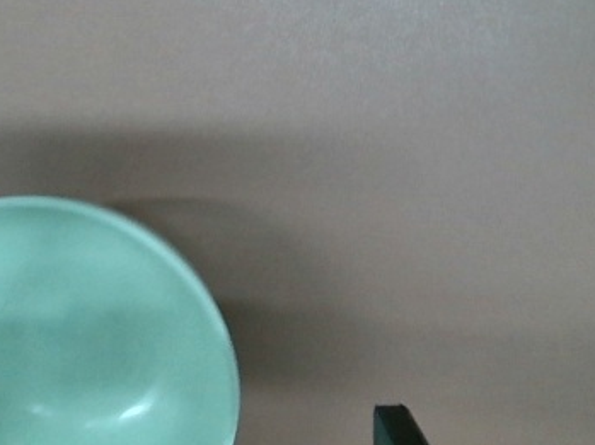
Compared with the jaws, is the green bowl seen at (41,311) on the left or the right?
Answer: left
